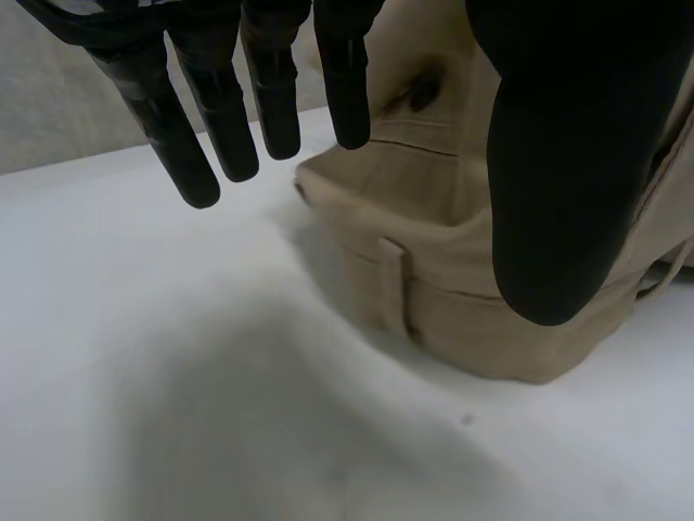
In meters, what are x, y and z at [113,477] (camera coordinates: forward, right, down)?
(0.244, -0.136, 0.123)

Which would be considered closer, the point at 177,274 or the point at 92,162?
the point at 177,274

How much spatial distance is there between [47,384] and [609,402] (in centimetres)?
38.9

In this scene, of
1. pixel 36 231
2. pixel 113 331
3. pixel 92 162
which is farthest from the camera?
pixel 92 162

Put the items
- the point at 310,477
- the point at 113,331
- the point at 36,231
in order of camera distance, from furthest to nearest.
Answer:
the point at 36,231, the point at 113,331, the point at 310,477

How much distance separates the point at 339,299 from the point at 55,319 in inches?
9.21

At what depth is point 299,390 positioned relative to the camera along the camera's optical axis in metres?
0.295

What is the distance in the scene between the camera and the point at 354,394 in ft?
0.959

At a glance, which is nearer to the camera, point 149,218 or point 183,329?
point 183,329

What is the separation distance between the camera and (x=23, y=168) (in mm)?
586

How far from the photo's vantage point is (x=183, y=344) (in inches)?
12.84

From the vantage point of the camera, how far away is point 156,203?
49.7cm

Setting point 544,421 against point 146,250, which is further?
point 146,250

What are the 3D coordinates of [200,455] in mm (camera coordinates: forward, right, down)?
(256, -89, 116)

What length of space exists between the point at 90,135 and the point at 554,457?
0.698 metres

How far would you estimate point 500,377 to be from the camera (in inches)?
11.78

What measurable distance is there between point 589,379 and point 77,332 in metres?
0.390

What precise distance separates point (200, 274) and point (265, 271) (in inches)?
2.38

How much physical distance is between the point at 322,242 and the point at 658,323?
30.7cm

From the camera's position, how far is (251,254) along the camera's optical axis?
1.383ft

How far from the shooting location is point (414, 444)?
263 mm

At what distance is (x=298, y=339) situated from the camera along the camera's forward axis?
0.333 metres

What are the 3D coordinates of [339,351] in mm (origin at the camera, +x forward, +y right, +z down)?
(323, -6, 66)
